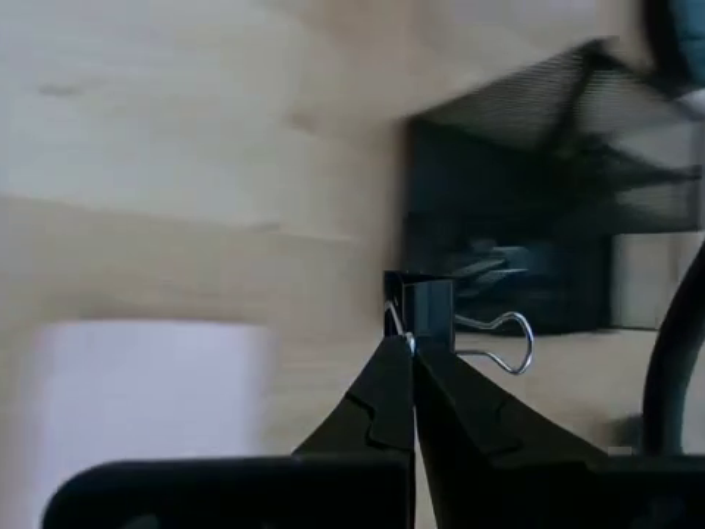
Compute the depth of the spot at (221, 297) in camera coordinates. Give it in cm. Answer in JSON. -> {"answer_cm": 19.0}
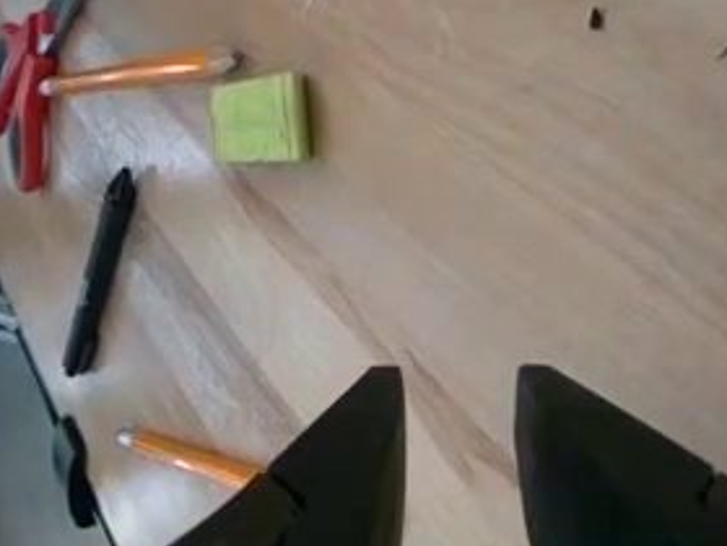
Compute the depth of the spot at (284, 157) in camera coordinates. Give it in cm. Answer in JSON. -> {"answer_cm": 19.2}
